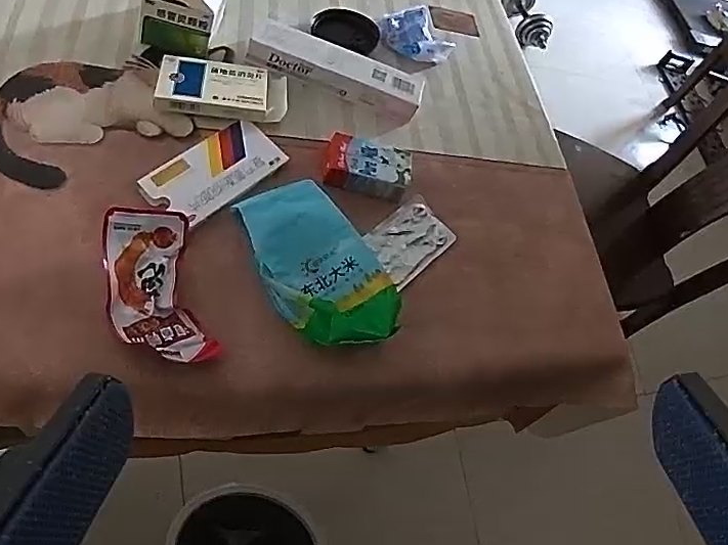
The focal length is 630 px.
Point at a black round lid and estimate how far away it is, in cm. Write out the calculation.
Pixel: (343, 28)
Edge pixels: (314, 17), (379, 40)
Span in pixels = sqrt((379 - 314)**2 + (40 - 17)**2) = 69 px
True span ~ 8.8 cm
Distance from the camera = focal length * true span / span in pixels = 630 * 8.8 / 69 = 80.3 cm
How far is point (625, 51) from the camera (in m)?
2.47
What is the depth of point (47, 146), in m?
0.55
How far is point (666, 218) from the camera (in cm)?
125.8
